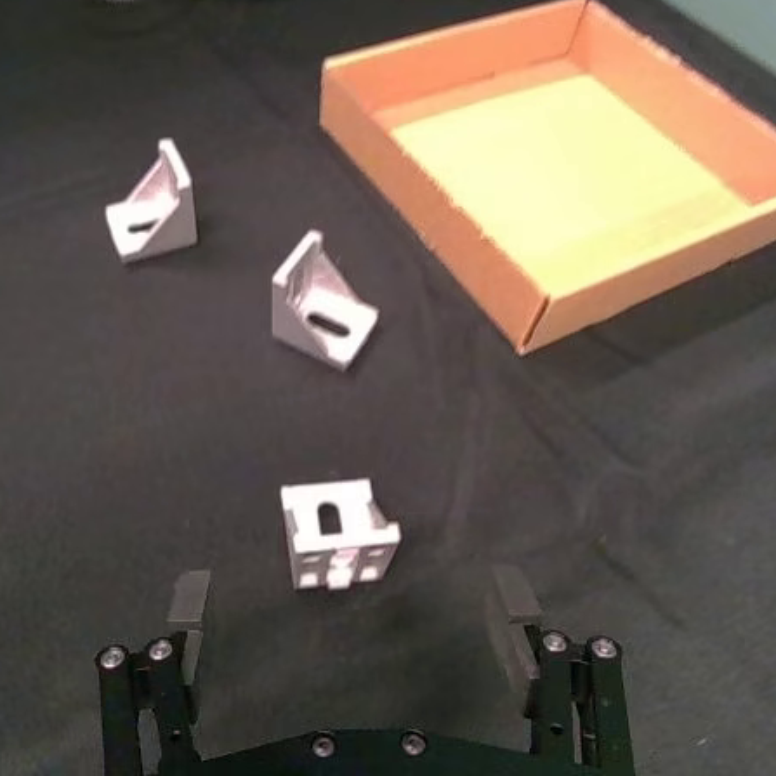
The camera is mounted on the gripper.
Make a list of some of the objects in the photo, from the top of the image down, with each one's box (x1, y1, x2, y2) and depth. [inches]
1. silver metal corner bracket: [106, 139, 198, 264], 14.0 in
2. silver metal corner bracket: [271, 231, 378, 370], 12.8 in
3. silver metal corner bracket: [281, 479, 401, 590], 8.8 in

